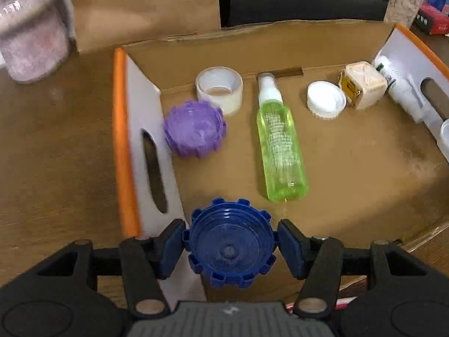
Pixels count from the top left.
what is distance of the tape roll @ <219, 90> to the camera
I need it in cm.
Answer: 26
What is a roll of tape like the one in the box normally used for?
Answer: It is normally used for sticking or sealing things together.
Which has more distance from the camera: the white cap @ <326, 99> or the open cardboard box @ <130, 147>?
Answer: white cap
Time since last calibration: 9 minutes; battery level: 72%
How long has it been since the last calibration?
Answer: 9 minutes
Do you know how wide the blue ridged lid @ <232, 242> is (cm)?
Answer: 5
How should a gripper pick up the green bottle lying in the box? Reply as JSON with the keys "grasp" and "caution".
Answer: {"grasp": "close the jaws across the middle of the bottle's body", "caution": "squeeze gently so the bottle isn't crushed and doesn't leak"}
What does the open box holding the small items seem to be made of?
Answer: It seems to be made of cardboard.
